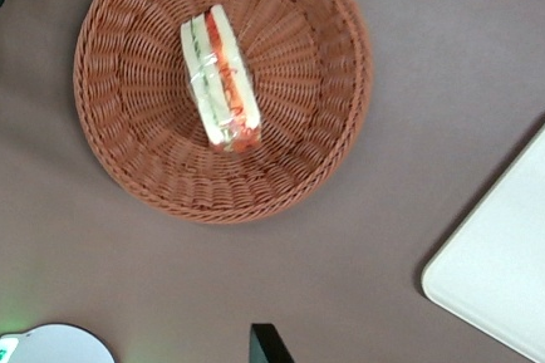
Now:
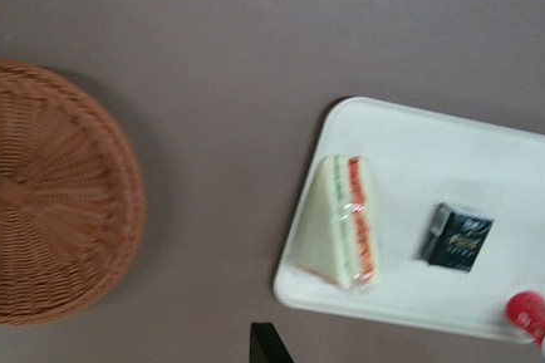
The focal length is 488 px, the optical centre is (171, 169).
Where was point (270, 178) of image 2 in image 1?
[464, 163]
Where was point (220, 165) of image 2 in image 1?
[423, 131]
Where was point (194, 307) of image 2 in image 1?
[330, 268]
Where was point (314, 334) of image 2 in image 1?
[434, 341]
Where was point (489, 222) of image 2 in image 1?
out of view
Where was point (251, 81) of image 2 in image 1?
[492, 58]
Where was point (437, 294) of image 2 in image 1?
out of view
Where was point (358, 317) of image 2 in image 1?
[486, 339]
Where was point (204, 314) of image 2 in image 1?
[336, 279]
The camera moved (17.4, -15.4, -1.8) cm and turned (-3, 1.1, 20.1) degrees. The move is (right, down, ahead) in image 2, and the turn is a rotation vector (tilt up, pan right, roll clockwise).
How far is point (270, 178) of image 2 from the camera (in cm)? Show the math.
Same point in image 1: (464, 163)
Lens distortion: small
With the camera's turn undone = (464, 163) rotated by (3, -1.1, -20.1) degrees = (430, 40)
Parallax in x = 430 - 270 = 160 px
Pixels from centre = 430 - 171 = 259 px
Depth = (focal length * move right - pixels from centre * move ahead) / parallax = (488 * 17.4 - 259 * (-1.8)) / 160 = (8491.2 - (-466.2)) / 160 = 8957.4 / 160 = 56.0 cm
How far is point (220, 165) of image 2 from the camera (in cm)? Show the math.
Same point in image 1: (423, 131)
Lens distortion: small
With the camera's turn undone = (423, 131) rotated by (3, -1.1, -20.1) degrees = (381, 23)
Parallax in x = 381 - 220 = 161 px
Pixels from centre = 381 - 171 = 210 px
Depth = (focal length * move right - pixels from centre * move ahead) / parallax = (488 * 17.4 - 210 * (-1.8)) / 161 = (8491.2 - (-378)) / 161 = 8869.2 / 161 = 55.1 cm
